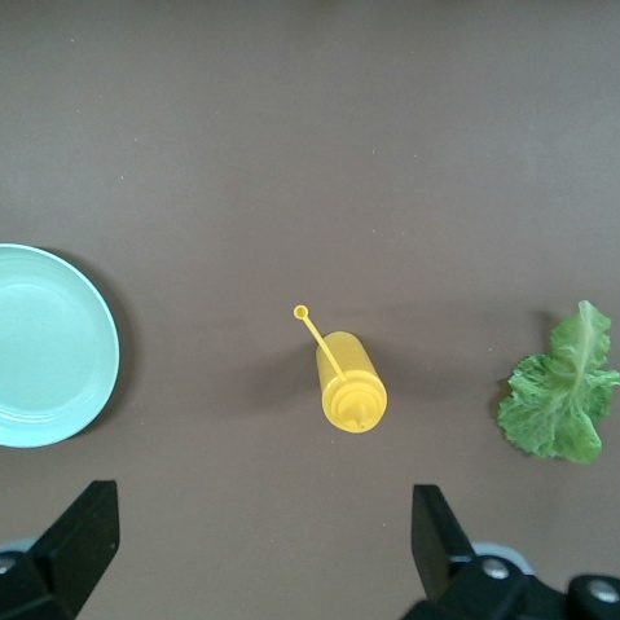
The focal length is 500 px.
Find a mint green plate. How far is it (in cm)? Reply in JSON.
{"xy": [13, 342], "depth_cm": 49.2}
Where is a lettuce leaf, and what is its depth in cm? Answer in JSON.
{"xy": [561, 398], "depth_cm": 48.9}
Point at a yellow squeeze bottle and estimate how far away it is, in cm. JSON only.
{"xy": [354, 388], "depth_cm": 35.4}
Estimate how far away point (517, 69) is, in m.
0.460
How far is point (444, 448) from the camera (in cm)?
52.2
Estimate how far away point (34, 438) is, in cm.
49.4
